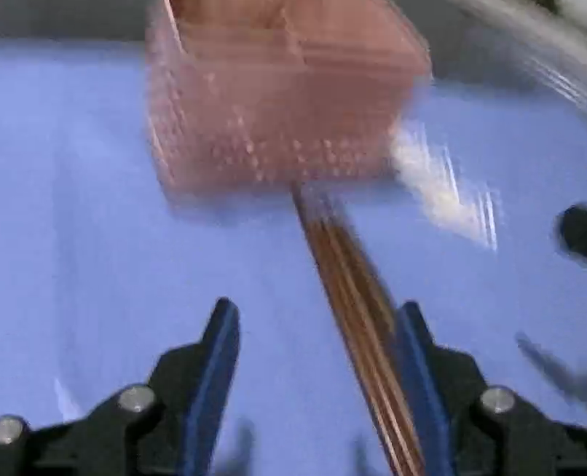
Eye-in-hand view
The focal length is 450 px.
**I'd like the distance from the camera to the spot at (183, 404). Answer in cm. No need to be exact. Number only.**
8

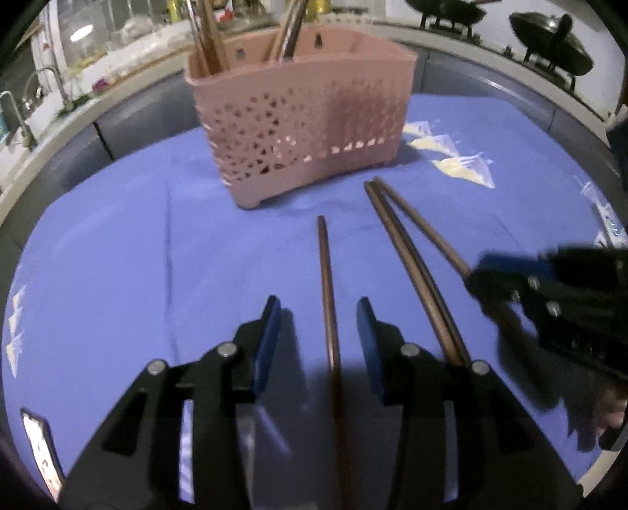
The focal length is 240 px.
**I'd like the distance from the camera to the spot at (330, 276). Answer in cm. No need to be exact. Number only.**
15

